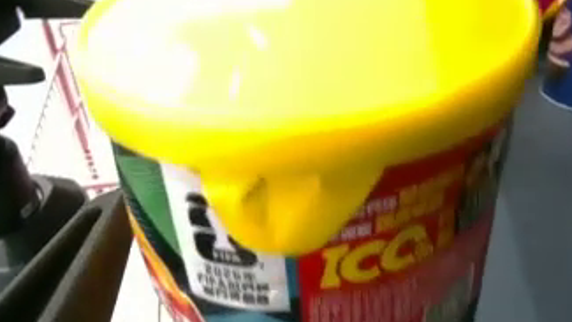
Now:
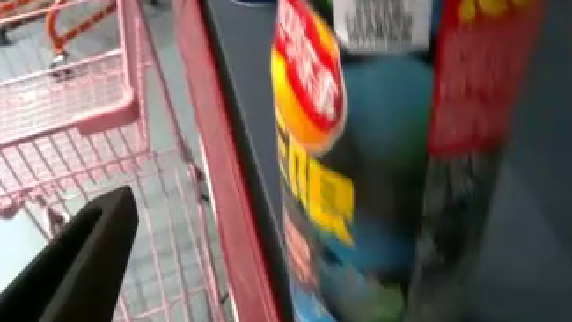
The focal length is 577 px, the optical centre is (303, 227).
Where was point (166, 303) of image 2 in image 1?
out of view
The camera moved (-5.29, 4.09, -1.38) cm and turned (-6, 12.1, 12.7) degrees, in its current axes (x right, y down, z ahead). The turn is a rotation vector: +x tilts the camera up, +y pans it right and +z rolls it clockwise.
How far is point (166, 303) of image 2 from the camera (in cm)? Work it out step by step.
In image 1: out of view, so can't triangulate
Depth ≈ 139.4 cm
